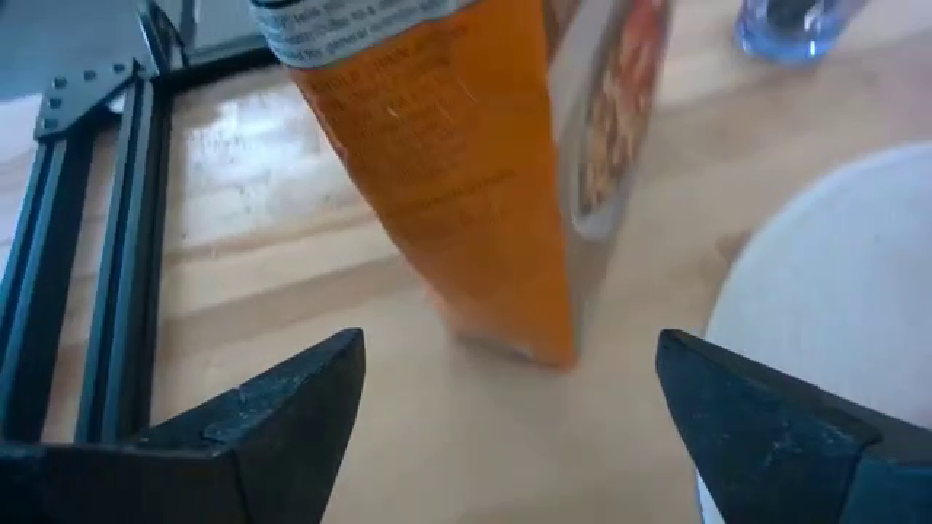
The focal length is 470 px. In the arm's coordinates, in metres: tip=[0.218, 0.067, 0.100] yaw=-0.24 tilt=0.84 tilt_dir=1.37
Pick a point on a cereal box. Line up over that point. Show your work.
Cereal box: pixel (466, 173)
Going straight down, the gripper lands at: (507, 431)
Gap right in the image: about -0.010 m
Gap up in the image: about 0.034 m
Image right, in the arm's axes = (cos(yaw), sin(yaw)) = (cos(-0.24), sin(-0.24)) = (0.971, -0.238)
Image up, in the arm's axes = (-sin(yaw), cos(yaw)) = (0.238, 0.971)
Move = gap right * image right + gap up * image up = -0.010 * (0.971, -0.238) + 0.034 * (0.238, 0.971) = (-0.002, 0.035) m
Target = tip + move = (0.218, 0.067) + (-0.002, 0.035) = (0.216, 0.102) m
Length of the move = sqrt((-0.002)^2 + 0.035^2) = 0.035 m
Lined up to begin with (within 0.02 m)? 0.035 >= 0.02, so no
